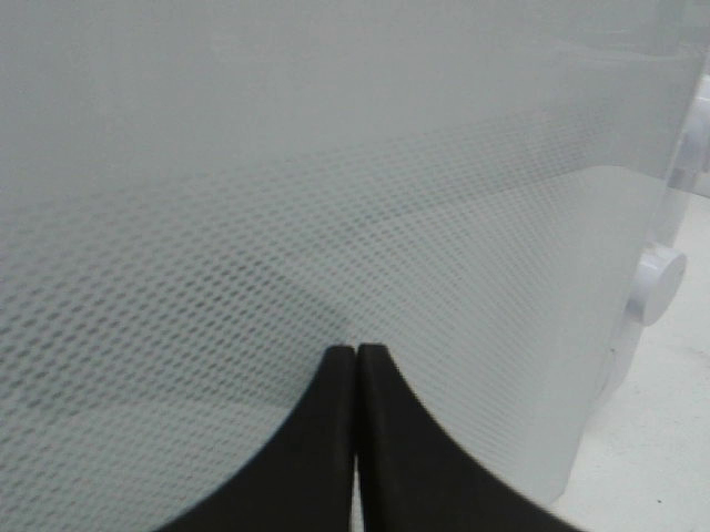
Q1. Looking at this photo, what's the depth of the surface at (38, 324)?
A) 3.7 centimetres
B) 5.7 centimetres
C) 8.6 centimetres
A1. C) 8.6 centimetres

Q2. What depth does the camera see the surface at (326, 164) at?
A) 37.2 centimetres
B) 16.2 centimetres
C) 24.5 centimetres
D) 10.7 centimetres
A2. D) 10.7 centimetres

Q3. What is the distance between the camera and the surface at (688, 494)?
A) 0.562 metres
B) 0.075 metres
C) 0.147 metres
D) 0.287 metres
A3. D) 0.287 metres

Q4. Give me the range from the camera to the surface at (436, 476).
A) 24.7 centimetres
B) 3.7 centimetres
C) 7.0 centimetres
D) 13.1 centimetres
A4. C) 7.0 centimetres

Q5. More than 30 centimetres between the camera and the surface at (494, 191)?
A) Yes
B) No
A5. B) No

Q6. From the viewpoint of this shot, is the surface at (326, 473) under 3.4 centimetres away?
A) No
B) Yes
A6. A) No

